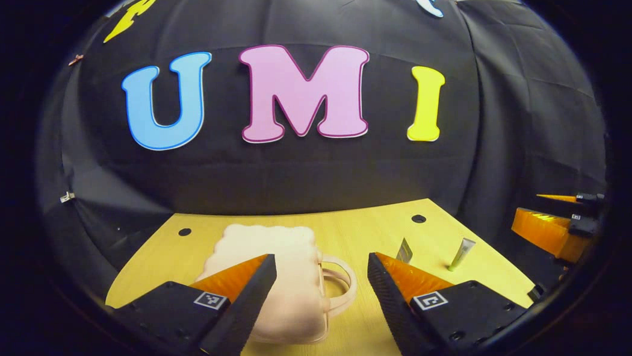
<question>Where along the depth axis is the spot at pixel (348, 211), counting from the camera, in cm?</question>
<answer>~71.5 centimetres.</answer>
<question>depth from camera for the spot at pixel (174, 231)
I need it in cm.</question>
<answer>~57.0 centimetres.</answer>
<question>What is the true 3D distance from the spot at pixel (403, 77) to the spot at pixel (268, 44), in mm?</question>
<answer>~410 millimetres.</answer>
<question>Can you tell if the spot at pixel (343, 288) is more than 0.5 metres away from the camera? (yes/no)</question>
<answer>No.</answer>
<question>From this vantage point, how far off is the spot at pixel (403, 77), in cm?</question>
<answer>~47.1 centimetres.</answer>
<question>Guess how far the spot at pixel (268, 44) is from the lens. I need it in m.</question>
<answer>~0.381 metres.</answer>
